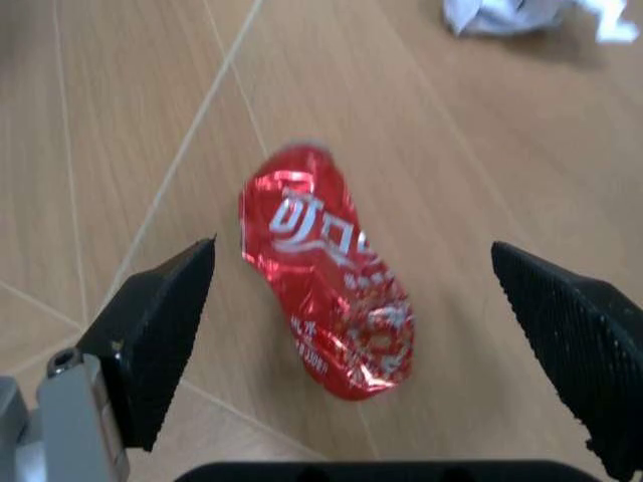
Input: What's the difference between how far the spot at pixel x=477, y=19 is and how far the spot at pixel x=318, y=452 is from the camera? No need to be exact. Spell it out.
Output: Three inches.
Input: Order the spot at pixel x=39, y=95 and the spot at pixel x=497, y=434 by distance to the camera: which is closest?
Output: The spot at pixel x=497, y=434.
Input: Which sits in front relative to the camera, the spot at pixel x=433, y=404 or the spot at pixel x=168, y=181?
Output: The spot at pixel x=433, y=404.
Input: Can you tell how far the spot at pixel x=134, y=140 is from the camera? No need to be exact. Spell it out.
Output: Eleven inches.
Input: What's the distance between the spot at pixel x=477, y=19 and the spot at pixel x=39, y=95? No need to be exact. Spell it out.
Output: Sixteen inches.
